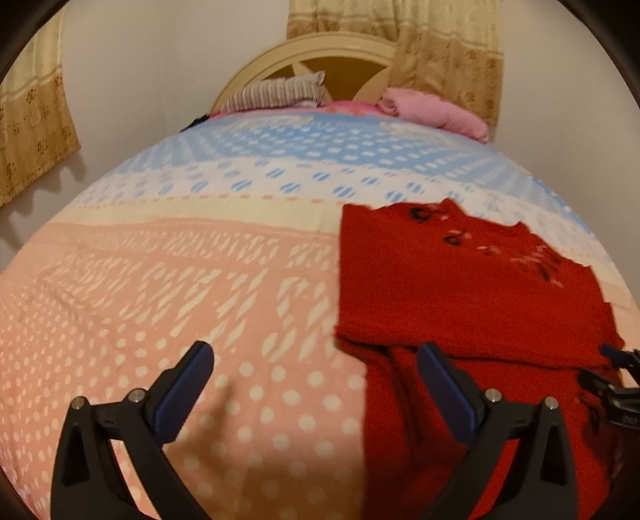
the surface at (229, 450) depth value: 0.106 m
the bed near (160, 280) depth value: 0.203 m
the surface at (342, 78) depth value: 1.204 m
